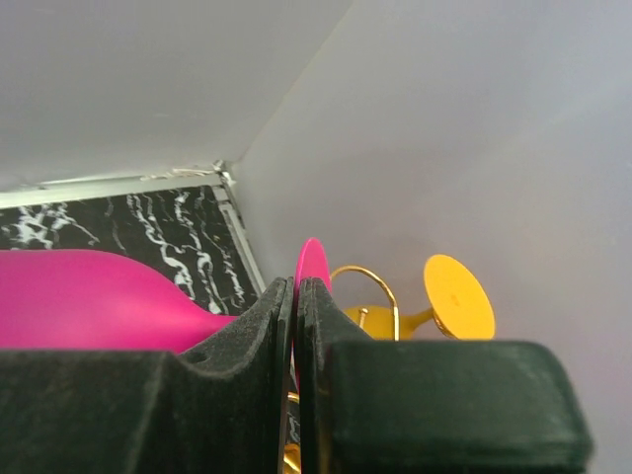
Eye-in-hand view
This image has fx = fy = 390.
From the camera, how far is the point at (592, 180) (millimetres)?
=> 281mm
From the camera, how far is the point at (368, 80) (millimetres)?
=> 434mm
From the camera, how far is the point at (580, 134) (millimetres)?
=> 283mm
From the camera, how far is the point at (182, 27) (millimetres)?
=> 384mm
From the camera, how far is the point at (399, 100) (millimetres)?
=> 405mm
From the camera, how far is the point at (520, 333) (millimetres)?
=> 336mm
